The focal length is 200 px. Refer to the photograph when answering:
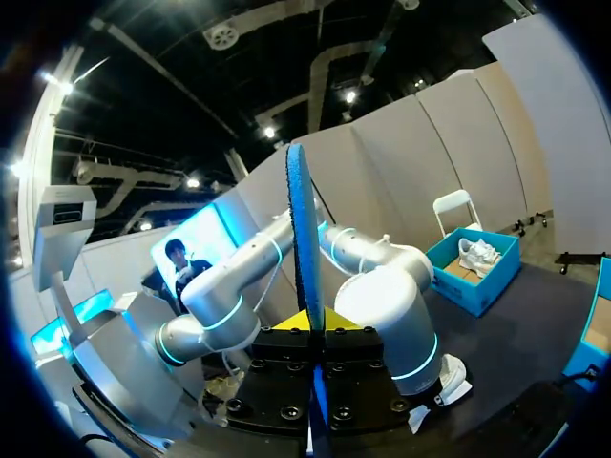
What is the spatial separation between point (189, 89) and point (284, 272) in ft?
12.268

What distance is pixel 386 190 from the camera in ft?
6.493

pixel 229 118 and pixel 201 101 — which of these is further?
pixel 229 118

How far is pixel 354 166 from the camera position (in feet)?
6.059

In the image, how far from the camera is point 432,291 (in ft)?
2.467

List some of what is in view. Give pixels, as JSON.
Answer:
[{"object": "insole", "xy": [303, 239]}]

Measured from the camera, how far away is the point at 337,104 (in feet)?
15.735

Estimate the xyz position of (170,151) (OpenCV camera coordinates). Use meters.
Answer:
(-3.519, -1.978, 3.489)

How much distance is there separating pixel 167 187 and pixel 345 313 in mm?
5843

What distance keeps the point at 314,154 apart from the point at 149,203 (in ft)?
16.162

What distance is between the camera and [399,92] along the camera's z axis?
155.99 inches

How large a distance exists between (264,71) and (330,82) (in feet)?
6.080

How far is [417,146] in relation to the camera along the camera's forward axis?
1745mm

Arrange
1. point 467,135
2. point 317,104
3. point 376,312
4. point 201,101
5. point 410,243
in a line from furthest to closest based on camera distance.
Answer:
point 317,104
point 201,101
point 410,243
point 467,135
point 376,312

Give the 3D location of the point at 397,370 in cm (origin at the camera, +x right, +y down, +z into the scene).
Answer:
(8.9, 15.4, 17.6)

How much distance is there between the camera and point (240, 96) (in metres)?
3.387

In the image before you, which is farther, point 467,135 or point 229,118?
point 229,118

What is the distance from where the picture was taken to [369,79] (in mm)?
4172
